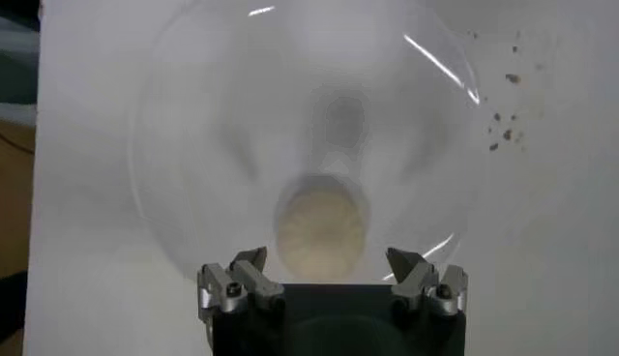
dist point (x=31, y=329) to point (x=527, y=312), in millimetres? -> 467 mm
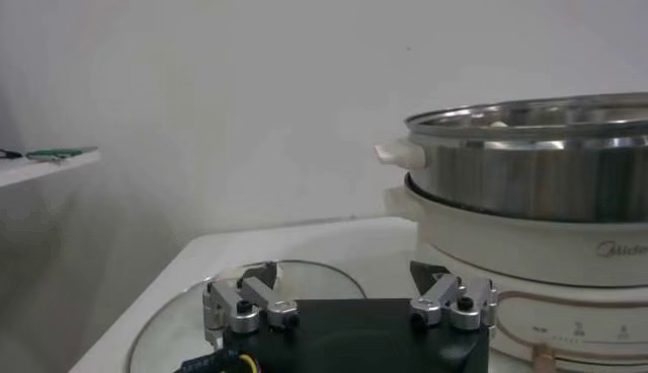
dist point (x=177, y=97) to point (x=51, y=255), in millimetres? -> 479 mm
